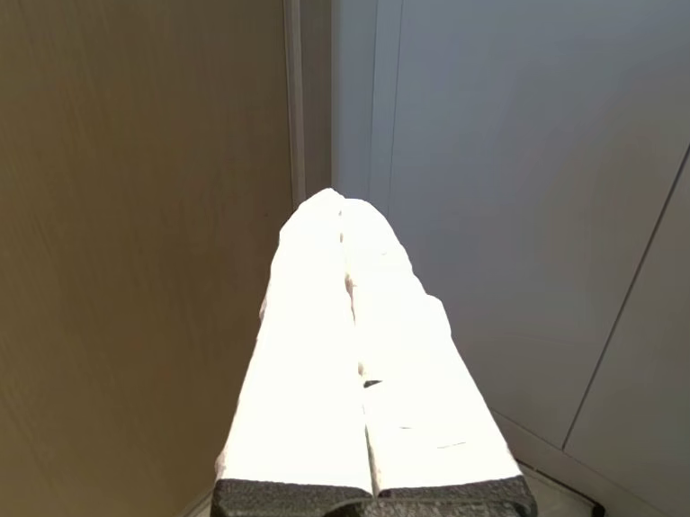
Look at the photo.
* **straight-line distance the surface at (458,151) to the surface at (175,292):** 21.2 inches.
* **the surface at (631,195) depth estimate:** 35.4 inches.
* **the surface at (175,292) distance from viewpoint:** 35.0 inches.
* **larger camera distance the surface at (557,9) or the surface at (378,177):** The surface at (378,177).
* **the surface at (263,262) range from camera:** 41.2 inches.
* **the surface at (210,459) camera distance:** 45.7 inches.
